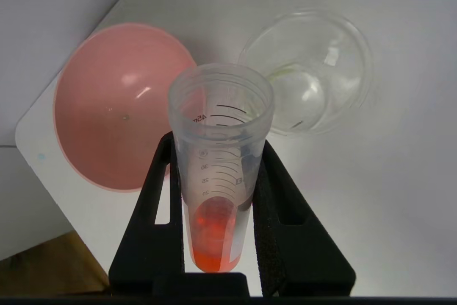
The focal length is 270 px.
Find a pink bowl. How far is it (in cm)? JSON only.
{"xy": [123, 68], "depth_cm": 28.8}
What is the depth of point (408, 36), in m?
0.248
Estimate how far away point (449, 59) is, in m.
0.241
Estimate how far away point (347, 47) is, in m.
0.261
